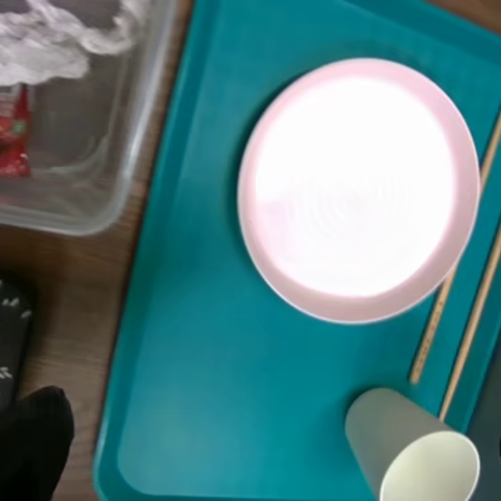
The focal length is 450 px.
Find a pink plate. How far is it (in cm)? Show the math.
Position in the image: (359, 183)
Edges: (359, 59), (359, 322)
Size in pixels = 322 - 59 = 263 px
Physical size: about 18.5 cm
Distance = focal length * physical size / size in pixels = 450 * 18.5 / 263 = 31.7 cm
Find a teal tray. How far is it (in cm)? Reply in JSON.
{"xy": [238, 375], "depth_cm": 34.1}
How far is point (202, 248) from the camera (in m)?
0.315
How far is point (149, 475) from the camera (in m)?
0.336
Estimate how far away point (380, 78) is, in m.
0.315
